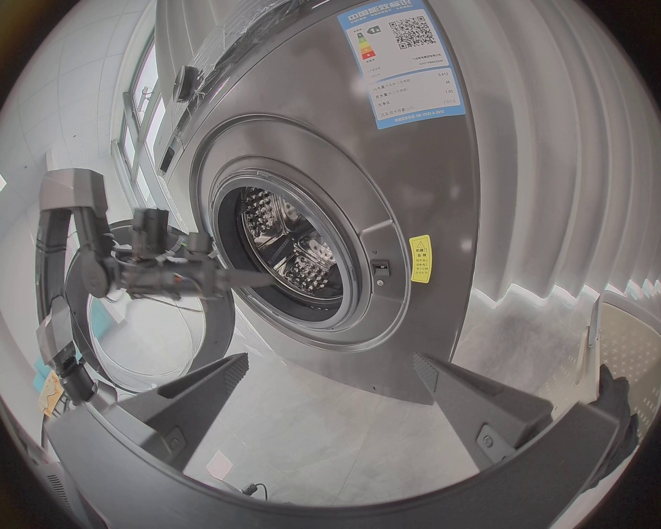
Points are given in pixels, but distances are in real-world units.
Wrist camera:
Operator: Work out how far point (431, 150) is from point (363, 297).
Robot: About 7.4 inches
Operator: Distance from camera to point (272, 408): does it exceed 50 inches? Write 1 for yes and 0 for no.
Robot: 0
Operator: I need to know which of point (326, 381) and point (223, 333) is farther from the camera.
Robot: Point (326, 381)
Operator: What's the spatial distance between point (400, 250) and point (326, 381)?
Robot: About 21.7 inches
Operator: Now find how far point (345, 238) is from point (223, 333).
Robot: About 16.5 inches
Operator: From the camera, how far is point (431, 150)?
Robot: About 4.2 inches
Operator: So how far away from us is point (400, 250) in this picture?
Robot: About 6.7 inches
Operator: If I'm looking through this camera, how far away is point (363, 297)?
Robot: About 9.5 inches
